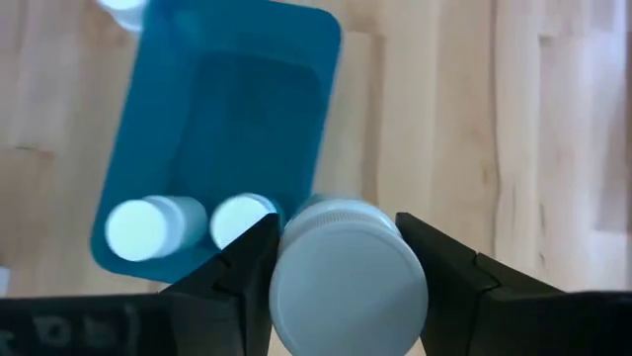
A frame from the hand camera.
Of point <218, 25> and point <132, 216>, point <132, 216> is higher.
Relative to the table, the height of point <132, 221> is 7.2 cm.
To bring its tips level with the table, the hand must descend 15.3 cm.
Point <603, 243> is 0.0 cm above the table.
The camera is 26.3 cm above the table.
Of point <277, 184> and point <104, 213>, point <277, 184> is lower.
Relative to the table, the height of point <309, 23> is 5.8 cm.
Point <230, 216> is 7.2 cm above the table.
